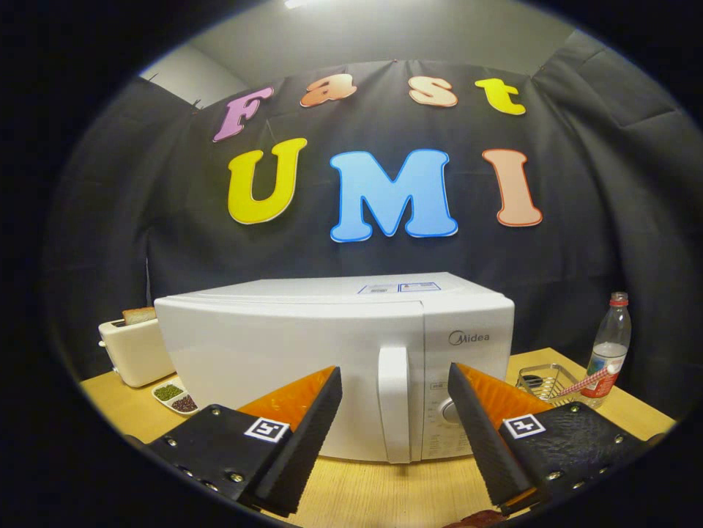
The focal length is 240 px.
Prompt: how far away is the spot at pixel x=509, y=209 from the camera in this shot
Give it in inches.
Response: Roughly 21.4 in.

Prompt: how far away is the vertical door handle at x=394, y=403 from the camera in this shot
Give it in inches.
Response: Roughly 5.4 in.

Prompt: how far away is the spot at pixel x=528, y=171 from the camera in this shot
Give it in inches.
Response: Roughly 21.2 in.

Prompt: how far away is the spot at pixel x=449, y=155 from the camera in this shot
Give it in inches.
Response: Roughly 23.3 in.

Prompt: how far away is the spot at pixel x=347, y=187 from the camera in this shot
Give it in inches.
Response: Roughly 25.0 in.

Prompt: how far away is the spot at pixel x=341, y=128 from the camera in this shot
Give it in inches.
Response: Roughly 26.2 in.

